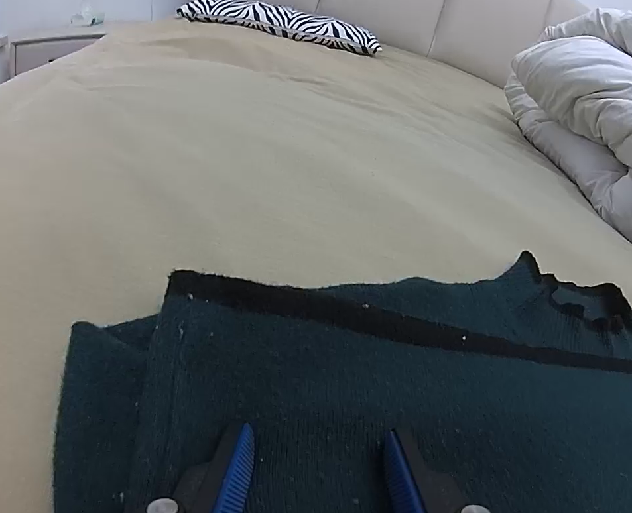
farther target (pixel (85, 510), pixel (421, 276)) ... Pixel (421, 276)
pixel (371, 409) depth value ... 0.119 meters
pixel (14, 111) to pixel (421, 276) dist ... 0.358 meters
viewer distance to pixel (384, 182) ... 0.290 meters
